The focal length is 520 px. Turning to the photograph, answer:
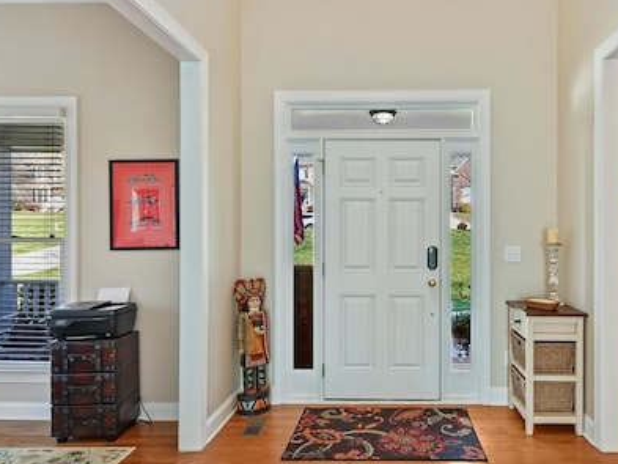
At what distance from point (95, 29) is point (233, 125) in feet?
3.92

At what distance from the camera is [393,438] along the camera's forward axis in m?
3.42

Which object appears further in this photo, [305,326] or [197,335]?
[305,326]

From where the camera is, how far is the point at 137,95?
4.08 m

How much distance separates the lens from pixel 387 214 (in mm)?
4163

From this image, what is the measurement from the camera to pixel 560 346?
3354 millimetres

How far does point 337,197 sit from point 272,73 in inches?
44.5

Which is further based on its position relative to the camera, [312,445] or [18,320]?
[18,320]

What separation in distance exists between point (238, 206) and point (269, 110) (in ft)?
2.68

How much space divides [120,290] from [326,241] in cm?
157

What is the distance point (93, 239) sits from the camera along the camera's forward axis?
13.5 feet

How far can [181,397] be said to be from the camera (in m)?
3.46

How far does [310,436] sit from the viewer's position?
3.54 meters

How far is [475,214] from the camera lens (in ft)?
13.3

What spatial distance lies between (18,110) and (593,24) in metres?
4.14

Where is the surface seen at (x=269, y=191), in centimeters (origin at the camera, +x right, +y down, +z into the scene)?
(-30, -33, 432)

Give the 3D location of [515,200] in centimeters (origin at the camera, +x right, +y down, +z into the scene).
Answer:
(165, -25, 397)

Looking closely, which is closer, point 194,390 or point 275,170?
point 194,390

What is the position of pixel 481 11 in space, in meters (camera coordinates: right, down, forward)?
(1.39, -1.76, 4.02)

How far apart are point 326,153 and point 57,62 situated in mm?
2082

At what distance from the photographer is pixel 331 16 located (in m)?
4.21
